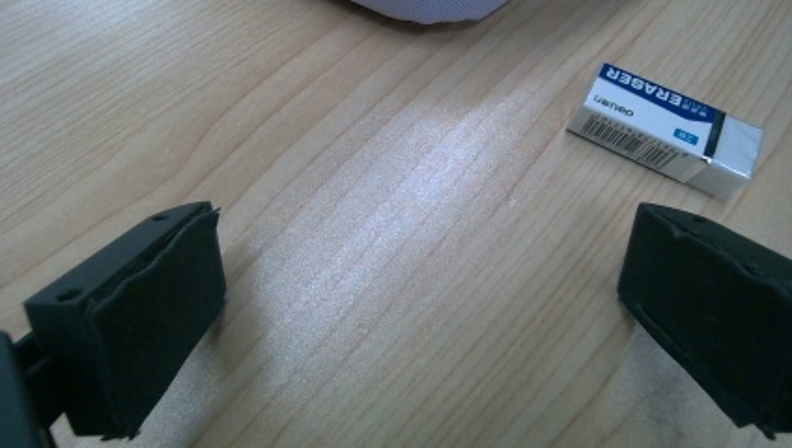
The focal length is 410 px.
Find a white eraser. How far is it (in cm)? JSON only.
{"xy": [665, 126], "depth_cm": 10.1}
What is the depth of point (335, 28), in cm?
12.8
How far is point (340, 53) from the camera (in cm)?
12.4
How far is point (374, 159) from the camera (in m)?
0.109
